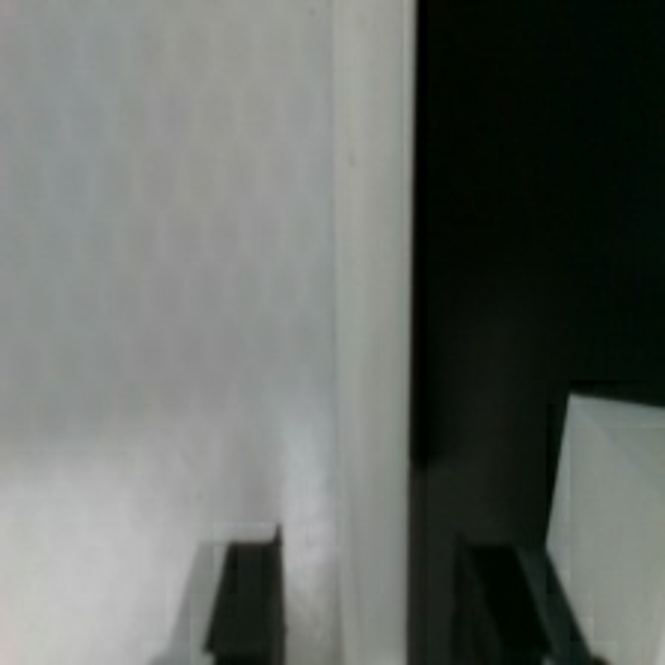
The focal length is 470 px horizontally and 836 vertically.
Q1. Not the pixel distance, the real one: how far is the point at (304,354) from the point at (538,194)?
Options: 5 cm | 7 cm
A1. 5 cm

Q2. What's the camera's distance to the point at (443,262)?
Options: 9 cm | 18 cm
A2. 9 cm

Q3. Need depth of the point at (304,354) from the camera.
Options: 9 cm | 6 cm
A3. 9 cm

